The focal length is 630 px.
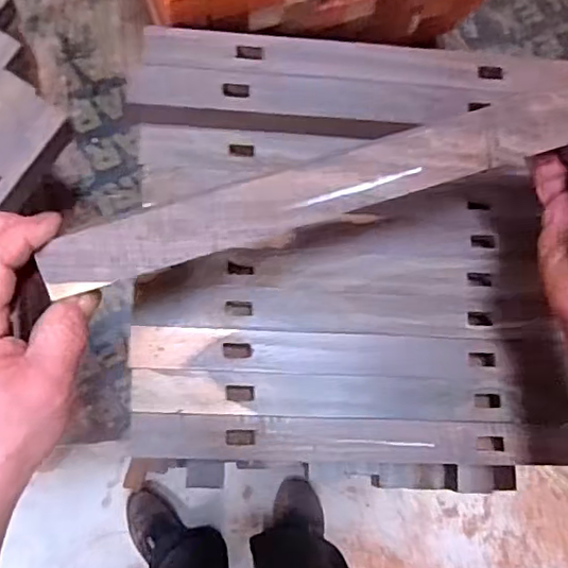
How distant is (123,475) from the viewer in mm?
1226

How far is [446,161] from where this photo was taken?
35.3 centimetres

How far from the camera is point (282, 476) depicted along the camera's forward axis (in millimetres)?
1277

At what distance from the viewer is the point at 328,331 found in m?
0.453

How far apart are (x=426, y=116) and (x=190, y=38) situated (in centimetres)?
18.3

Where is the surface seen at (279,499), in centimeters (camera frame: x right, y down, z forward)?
(-0.9, 44.2, 126.6)

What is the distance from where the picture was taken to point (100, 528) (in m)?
1.226

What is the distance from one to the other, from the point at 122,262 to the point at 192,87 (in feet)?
0.592

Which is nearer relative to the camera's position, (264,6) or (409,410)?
(409,410)

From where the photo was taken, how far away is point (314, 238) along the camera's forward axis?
0.464m

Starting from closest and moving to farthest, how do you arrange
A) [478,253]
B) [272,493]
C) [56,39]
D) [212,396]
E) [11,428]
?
[11,428], [212,396], [478,253], [56,39], [272,493]

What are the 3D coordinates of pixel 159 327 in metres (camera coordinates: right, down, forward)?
(-0.087, 0.031, 0.440)

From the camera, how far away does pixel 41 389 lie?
299 millimetres

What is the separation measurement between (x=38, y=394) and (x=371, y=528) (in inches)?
44.01

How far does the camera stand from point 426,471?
528 mm

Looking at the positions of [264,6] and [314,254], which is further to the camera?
[264,6]

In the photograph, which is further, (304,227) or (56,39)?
(56,39)

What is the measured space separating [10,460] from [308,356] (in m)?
0.217

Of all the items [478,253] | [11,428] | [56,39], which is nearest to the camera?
[11,428]

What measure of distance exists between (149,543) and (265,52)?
1.025 meters

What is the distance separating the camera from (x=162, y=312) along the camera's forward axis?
1.449 feet

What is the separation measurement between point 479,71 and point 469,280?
0.509 ft

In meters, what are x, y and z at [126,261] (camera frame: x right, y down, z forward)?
(-0.081, -0.011, 0.326)
